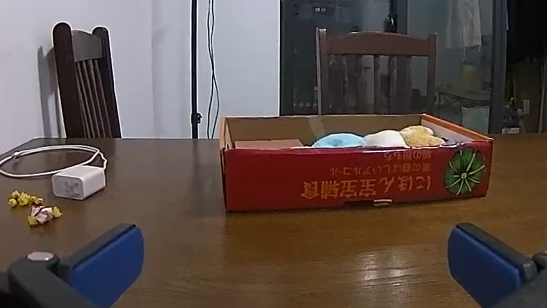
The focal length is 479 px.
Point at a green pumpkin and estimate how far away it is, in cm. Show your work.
Pixel: (463, 172)
Endpoints: (447, 189), (481, 154)
Size in the image = √((481 − 447)² + (189 − 154)²) = 49 px
Actual size ≈ 5.9 cm
Distance from the camera = focal length × actual size ÷ size in the image = 479 × 5.9 ÷ 49 = 57.7 cm
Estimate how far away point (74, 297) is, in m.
0.077
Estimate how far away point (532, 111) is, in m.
2.708
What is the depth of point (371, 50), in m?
1.541
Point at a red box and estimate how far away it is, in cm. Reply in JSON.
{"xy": [356, 178], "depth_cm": 52.7}
